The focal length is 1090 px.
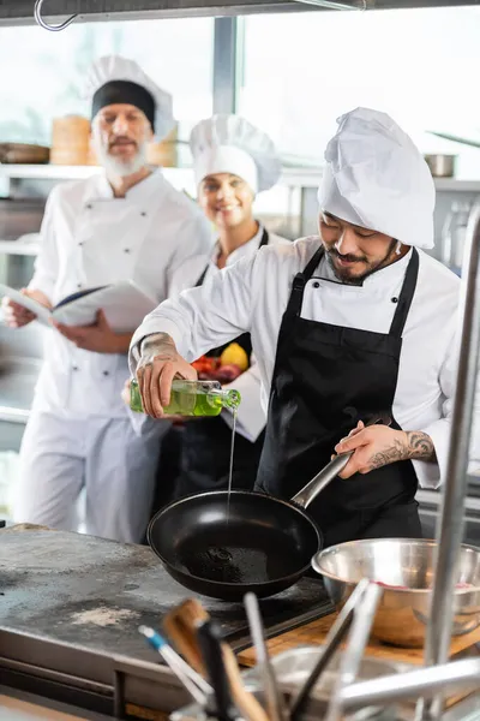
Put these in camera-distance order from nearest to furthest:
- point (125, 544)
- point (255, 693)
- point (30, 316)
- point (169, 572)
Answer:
1. point (255, 693)
2. point (169, 572)
3. point (125, 544)
4. point (30, 316)

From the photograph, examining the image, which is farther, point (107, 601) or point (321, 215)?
point (321, 215)

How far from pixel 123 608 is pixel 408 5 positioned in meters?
1.16

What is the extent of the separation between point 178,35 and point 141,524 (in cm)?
224

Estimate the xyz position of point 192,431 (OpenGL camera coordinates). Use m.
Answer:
(-0.16, -0.24, -3.68)

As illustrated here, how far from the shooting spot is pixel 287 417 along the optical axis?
2555 mm

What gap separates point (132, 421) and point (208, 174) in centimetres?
91

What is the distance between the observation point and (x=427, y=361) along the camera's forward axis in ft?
8.21

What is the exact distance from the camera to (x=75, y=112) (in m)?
5.11

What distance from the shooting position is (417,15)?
14.3 ft

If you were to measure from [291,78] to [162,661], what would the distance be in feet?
11.3

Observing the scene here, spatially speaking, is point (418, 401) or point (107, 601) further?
point (418, 401)

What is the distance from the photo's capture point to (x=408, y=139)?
240cm

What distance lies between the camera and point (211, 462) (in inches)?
144

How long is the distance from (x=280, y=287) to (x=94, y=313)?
1203 millimetres

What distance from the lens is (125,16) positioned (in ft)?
6.78

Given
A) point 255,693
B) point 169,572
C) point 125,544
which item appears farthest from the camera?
point 125,544

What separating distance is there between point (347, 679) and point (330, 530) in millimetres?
1399

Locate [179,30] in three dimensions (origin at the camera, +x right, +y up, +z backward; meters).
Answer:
(-0.27, 1.46, -4.85)

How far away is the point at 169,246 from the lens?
3.89 meters

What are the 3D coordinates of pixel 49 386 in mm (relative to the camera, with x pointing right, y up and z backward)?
(-686, -93, -3941)

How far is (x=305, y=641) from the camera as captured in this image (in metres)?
1.78

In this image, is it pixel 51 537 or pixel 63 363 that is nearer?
pixel 51 537
